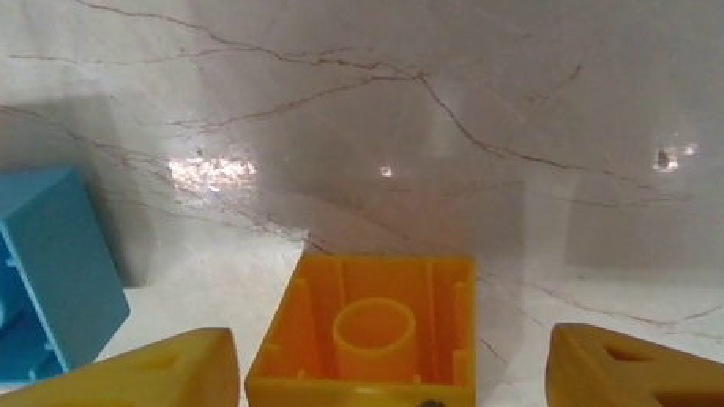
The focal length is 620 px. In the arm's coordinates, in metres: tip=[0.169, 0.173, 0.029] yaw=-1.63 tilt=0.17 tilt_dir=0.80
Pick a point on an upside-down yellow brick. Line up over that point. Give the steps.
Upside-down yellow brick: at (363, 392)
Where the gripper would land: (390, 360)
Offset right in the image ≈ -0.002 m
Offset up in the image ≈ 0.003 m
Image right, in the arm's axes = (cos(yaw), sin(yaw)) = (cos(-1.63), sin(-1.63)) = (-0.059, -0.998)
Image up, in the arm's axes = (-sin(yaw), cos(yaw)) = (0.998, -0.059)
Move = offset right × image right + offset up × image up = -0.002 × (-0.059, -0.998) + 0.003 × (0.998, -0.059) = (0.003, 0.002) m
New position = tip + move = (0.169, 0.173) + (0.003, 0.002) = (0.172, 0.175) m
Length of the move = √(0.003² + 0.002²) = 0.004 m
Already lined up (within 0.02 m)? 0.004 < 0.02, so yes
